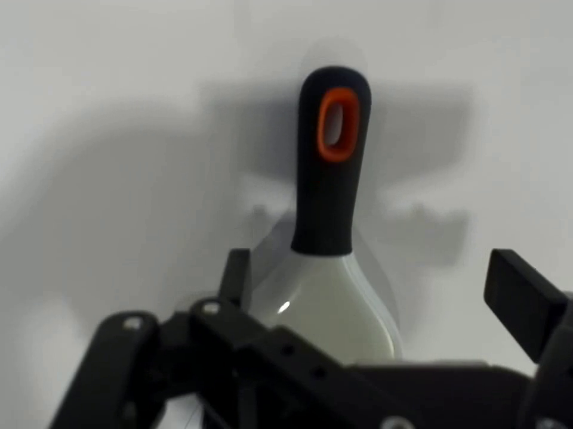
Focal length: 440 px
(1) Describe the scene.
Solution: A kitchen-style utensil with a dark handle and a smooth, pale, wide head lies on a plain whitish surface. A black robotic gripper reaches in from the bottom of the view, partly covering the utensil's head. Soft shadows fall across the surface around it.
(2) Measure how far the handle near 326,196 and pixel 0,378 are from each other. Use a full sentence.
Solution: The distance of the handle near 326,196 from pixel 0,378 is about 26.9 centimeters.
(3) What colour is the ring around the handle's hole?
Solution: The ring is orange-red.
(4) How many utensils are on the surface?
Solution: Just one.
